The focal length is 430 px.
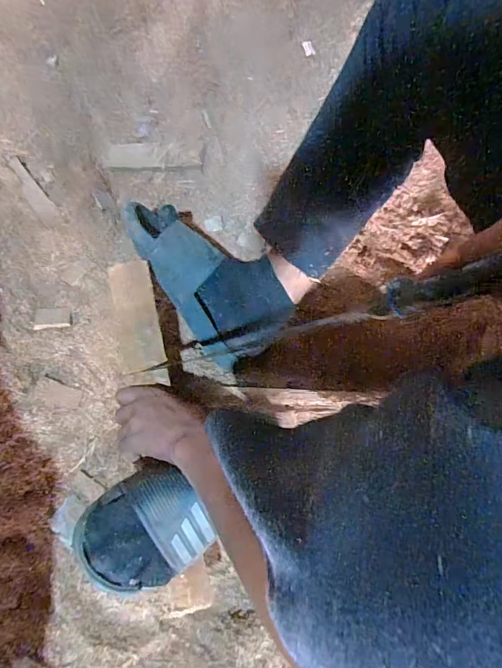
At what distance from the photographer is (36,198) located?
2.322 feet

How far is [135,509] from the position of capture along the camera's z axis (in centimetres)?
40.8

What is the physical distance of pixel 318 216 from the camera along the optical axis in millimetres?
521

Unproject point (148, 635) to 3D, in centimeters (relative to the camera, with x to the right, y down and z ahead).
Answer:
(-13.0, 38.4, 54.2)

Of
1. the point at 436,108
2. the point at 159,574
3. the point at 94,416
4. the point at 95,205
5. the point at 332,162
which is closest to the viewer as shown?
the point at 159,574

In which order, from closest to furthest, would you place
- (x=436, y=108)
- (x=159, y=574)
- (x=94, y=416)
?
1. (x=159, y=574)
2. (x=436, y=108)
3. (x=94, y=416)

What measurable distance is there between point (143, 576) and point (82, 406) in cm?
29.2

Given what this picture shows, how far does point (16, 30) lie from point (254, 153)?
1.617 feet

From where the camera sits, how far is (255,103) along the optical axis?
0.74 meters

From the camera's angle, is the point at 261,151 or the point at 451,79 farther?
the point at 261,151

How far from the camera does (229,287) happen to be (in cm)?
58.0

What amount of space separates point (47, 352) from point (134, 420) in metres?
0.25

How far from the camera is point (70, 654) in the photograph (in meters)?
0.55

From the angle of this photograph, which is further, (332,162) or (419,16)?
(332,162)

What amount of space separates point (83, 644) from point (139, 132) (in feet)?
2.49

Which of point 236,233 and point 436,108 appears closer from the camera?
point 436,108

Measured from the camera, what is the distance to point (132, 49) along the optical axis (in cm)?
77.4

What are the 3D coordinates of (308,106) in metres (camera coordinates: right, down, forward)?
(0.100, -0.395, 0.738)

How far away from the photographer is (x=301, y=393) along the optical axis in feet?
1.85

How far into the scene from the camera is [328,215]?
517 millimetres

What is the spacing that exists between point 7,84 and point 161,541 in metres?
0.79

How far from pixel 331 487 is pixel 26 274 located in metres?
0.63

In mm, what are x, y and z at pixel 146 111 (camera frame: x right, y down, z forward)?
(-181, -386, 737)
